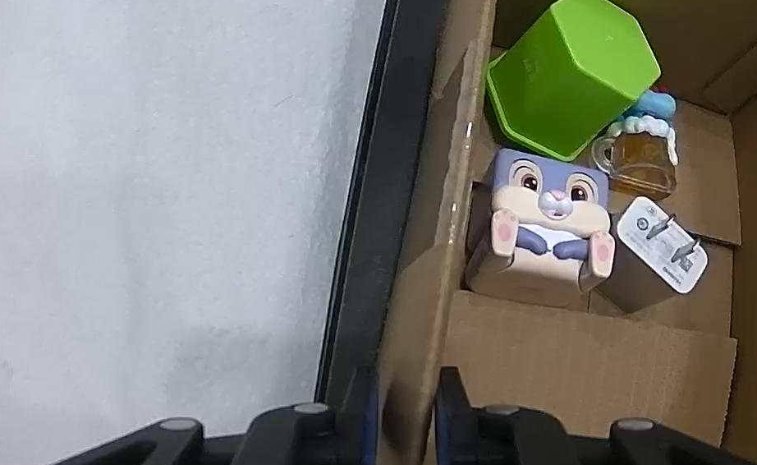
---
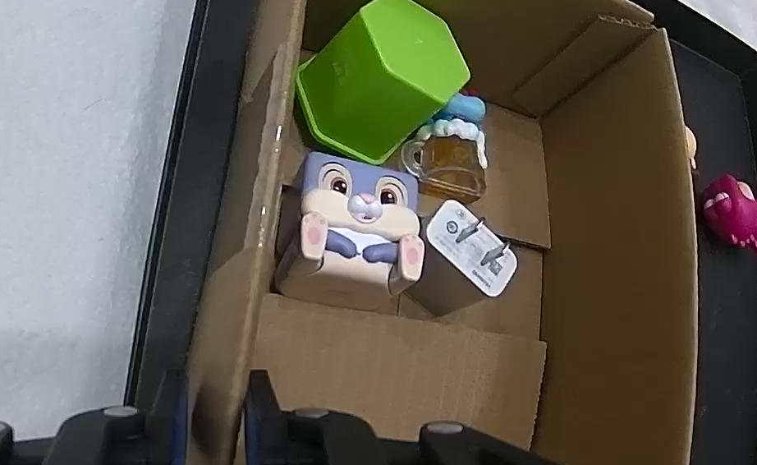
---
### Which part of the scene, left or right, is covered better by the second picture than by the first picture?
right

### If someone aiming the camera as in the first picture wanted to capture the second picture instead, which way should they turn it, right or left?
right

